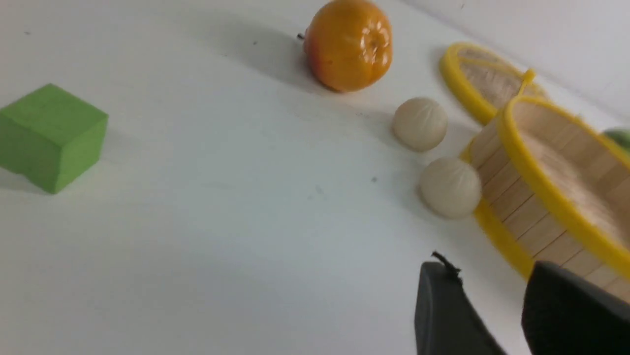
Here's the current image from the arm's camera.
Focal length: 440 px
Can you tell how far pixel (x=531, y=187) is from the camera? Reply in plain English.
From the viewpoint of this photo, pixel (x=531, y=187) is 36.0 centimetres away.
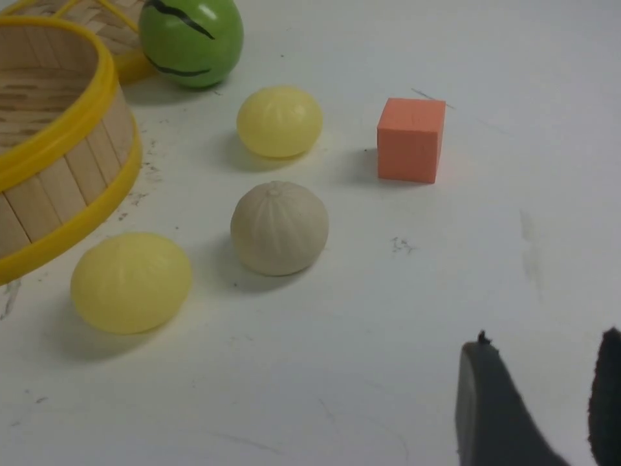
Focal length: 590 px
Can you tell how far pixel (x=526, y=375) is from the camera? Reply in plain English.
From the viewpoint of this photo, pixel (x=526, y=375) is 25.3 centimetres away.
